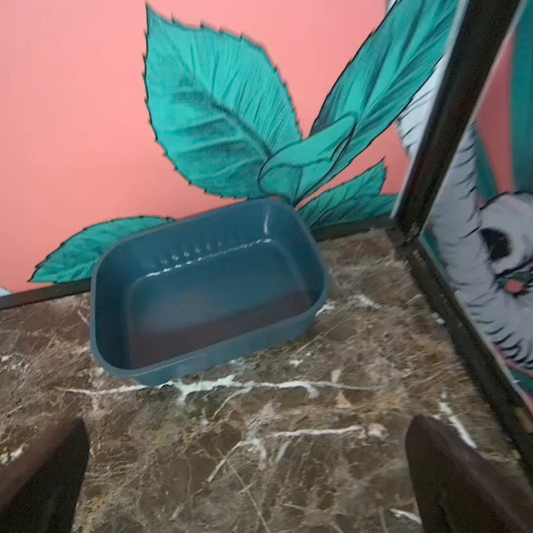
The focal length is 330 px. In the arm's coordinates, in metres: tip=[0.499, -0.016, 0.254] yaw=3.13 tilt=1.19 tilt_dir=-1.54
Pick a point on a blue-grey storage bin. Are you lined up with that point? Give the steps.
Blue-grey storage bin: at (214, 286)
Spot straight below the gripper: (276, 516)
Offset right in the picture ≈ -0.062 m
Offset up in the picture ≈ 0.211 m
Picture right, in the arm's axes = (cos(yaw), sin(yaw)) = (cos(3.13), sin(3.13)) = (-1.000, 0.012)
Picture up, in the arm's axes = (-sin(yaw), cos(yaw)) = (-0.012, -1.000)
Move = offset right × picture right + offset up × picture up = -0.062 × (-1.000, 0.012) + 0.211 × (-0.012, -1.000) = (0.059, -0.212) m
Goal = tip + move = (0.499, -0.016) + (0.059, -0.212) = (0.558, -0.228) m
Length of the move = √(0.059² + (-0.212)²) = 0.220 m
Lined up (within 0.02 m)? 0.220 ≥ 0.02, so no
